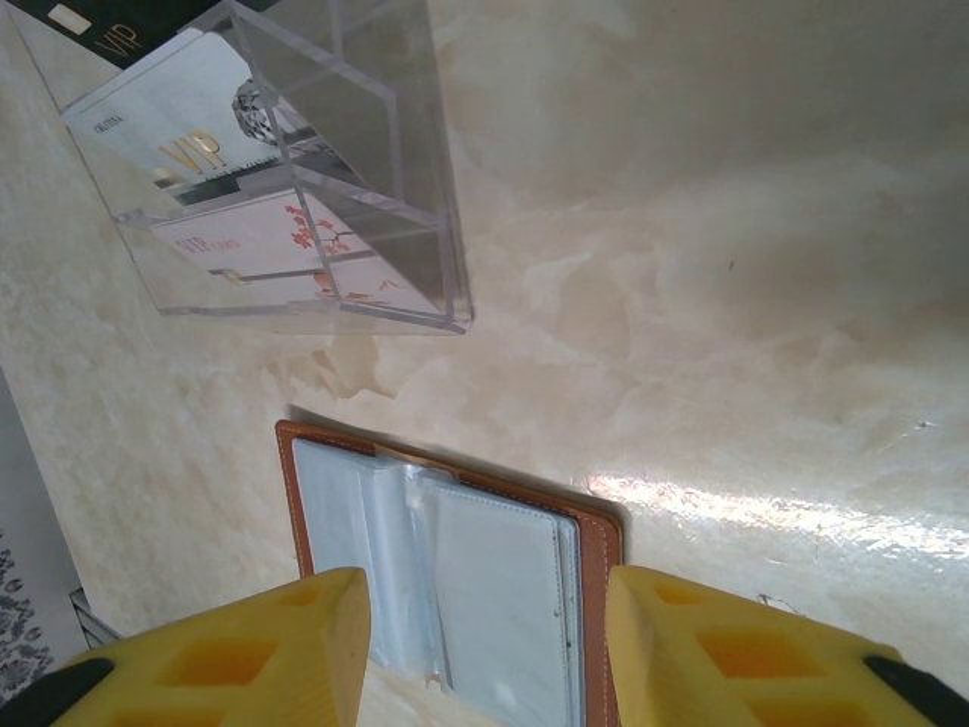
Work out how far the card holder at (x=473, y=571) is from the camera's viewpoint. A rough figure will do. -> ~20 cm.
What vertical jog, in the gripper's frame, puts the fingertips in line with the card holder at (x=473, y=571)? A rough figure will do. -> Down by 7 cm.
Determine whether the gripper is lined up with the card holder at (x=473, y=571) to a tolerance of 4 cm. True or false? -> False.
